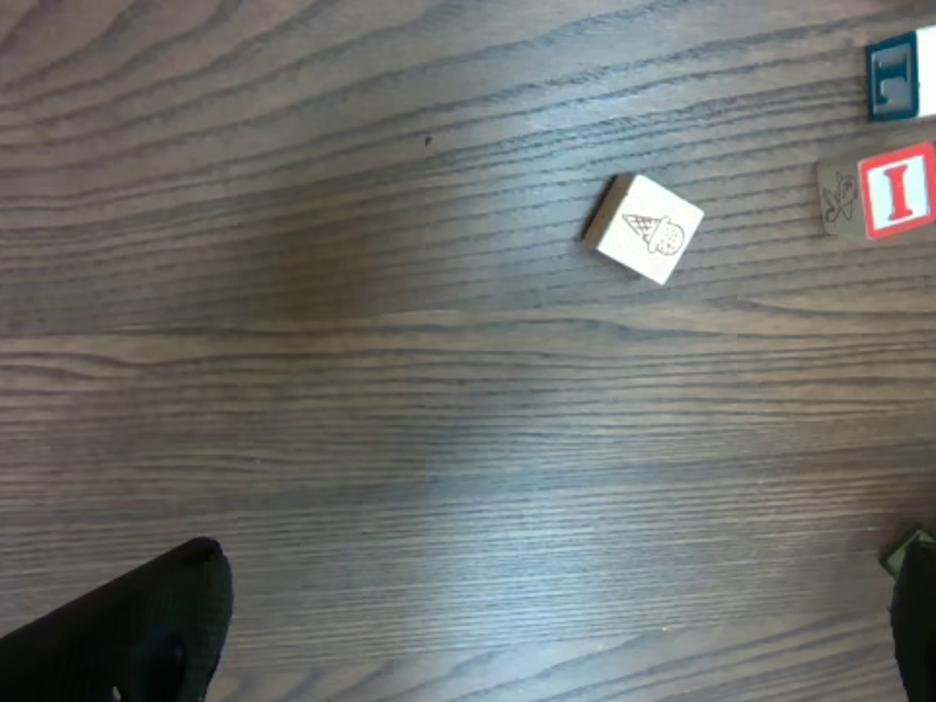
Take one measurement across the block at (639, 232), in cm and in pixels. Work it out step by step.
Actual size ≈ 3.0 cm
Edges: (622, 264), (664, 189)
Size in pixels = √((664 − 622)² + (264 − 189)²) = 86 px
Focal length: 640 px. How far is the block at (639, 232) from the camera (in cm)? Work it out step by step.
Depth = focal length × actual size ÷ size in pixels = 640 × 3.0 ÷ 86 = 22.3 cm
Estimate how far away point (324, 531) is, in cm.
27.3
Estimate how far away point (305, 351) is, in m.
0.252
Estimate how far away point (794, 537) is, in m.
0.304
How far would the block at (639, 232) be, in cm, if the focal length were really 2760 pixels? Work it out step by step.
Depth = focal length × actual size ÷ size in pixels = 2760 × 3.0 ÷ 86 = 96.3 cm
